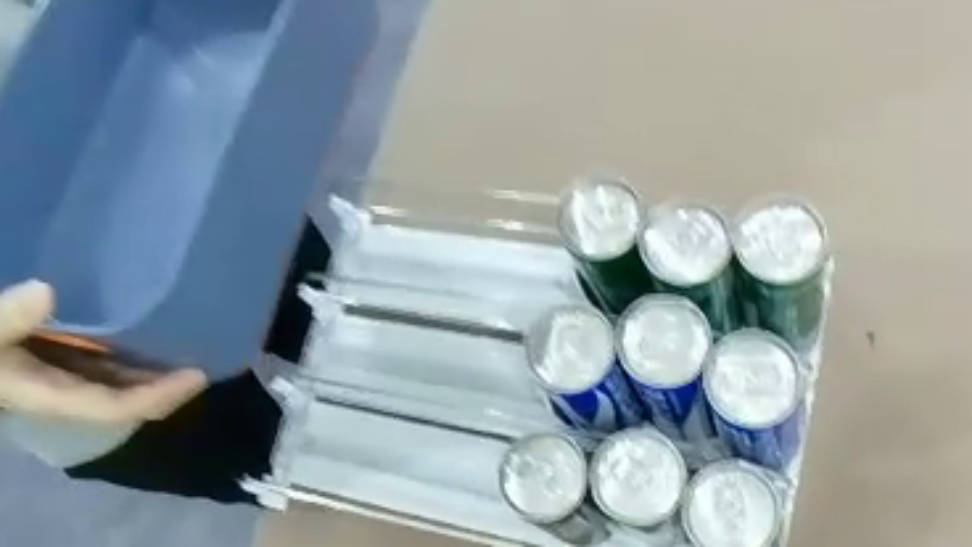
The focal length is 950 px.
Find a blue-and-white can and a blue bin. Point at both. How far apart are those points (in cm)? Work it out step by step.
Blue-and-white can: at (569, 342), depth ≈ 52.5 cm
Blue bin: at (141, 170), depth ≈ 54.9 cm
Offset in the image plane ≈ 28.3 cm
Depth offset = 54.9 − 52.5 = 2.4 cm
Total distance = √(offset in the image plane² + depth offset²) = √(28.3² + 2.4²) = 28.4 cm
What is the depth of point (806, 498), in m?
0.60
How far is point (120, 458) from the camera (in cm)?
79.4
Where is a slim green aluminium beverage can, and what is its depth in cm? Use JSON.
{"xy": [780, 236], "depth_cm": 50.6}
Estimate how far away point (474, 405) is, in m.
0.68
